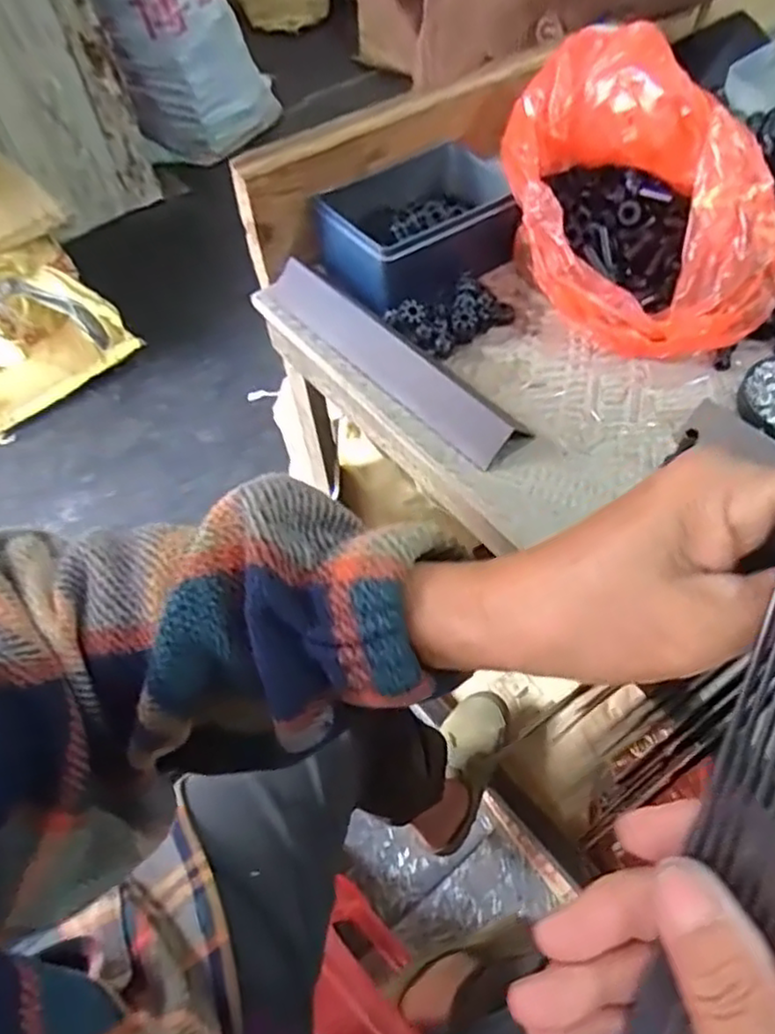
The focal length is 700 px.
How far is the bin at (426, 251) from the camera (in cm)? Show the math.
Opposite edges: (319, 265), (509, 188)
Real size ~ 16.5 cm
Apparent size = sqrt((509 - 319)**2 + (265 - 188)**2) = 205 px
Depth = focal length * real size / apparent size = 700 * 16.5 / 205 = 56.3 cm
